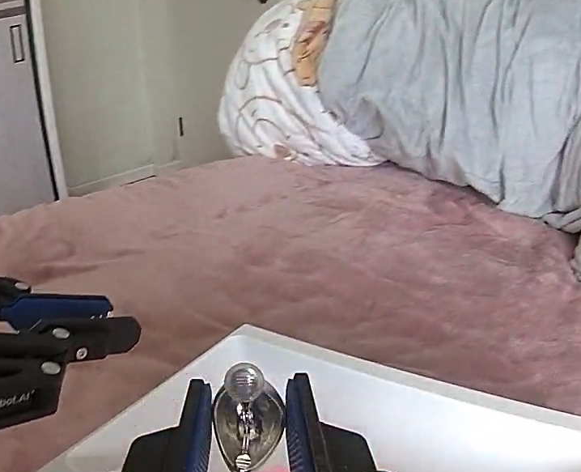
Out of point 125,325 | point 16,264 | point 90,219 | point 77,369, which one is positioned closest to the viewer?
point 125,325

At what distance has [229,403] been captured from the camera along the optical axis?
0.120m

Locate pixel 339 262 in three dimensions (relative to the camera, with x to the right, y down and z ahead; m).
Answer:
(0.064, 0.034, 0.644)

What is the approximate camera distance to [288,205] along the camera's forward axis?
2.611 feet

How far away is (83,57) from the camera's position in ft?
7.243

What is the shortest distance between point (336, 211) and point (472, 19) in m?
0.427

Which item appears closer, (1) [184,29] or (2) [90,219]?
(2) [90,219]

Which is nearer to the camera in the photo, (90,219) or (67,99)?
(90,219)

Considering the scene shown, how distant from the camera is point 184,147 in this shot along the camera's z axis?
8.905 feet

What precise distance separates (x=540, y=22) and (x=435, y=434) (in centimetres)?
72.5

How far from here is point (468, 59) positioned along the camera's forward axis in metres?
0.771

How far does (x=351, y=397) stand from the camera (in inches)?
11.90

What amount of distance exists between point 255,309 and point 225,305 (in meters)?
0.034

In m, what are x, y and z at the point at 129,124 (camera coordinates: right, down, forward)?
(-0.856, -0.611, 2.543)

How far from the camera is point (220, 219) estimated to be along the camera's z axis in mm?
736

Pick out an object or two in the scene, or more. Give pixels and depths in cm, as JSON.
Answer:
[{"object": "silver teardrop pendant", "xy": [245, 424], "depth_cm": 11.7}]

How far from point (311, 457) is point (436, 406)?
20.7 centimetres

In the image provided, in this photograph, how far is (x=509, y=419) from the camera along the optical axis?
245mm
